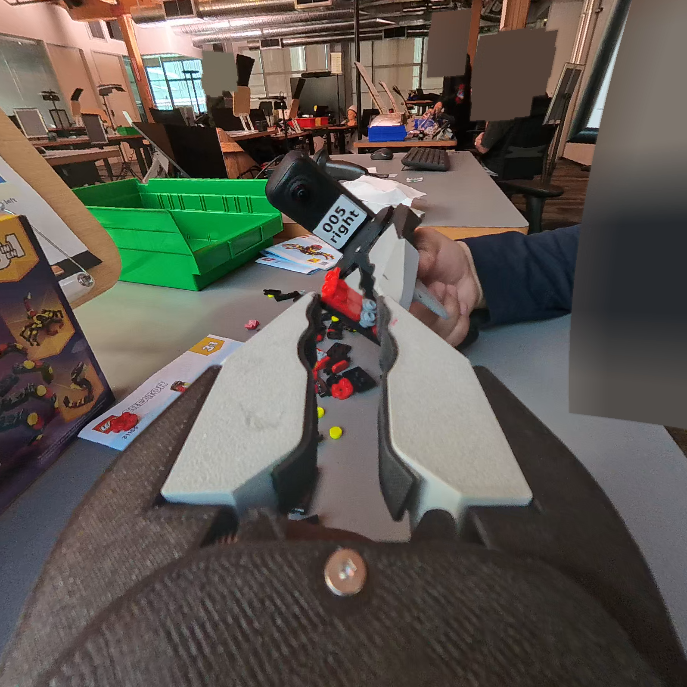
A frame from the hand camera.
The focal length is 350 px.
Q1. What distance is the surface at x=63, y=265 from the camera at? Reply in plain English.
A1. Depth: 29 centimetres.

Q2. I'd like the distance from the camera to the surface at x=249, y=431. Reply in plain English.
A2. About 8 centimetres.

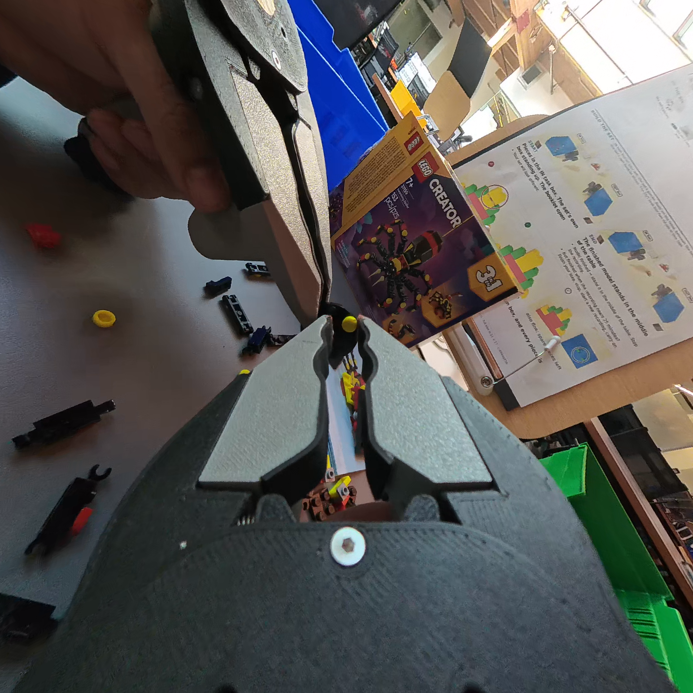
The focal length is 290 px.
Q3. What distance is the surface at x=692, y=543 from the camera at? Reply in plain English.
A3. Depth: 357 centimetres.

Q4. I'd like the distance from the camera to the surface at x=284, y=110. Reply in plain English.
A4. About 14 centimetres.

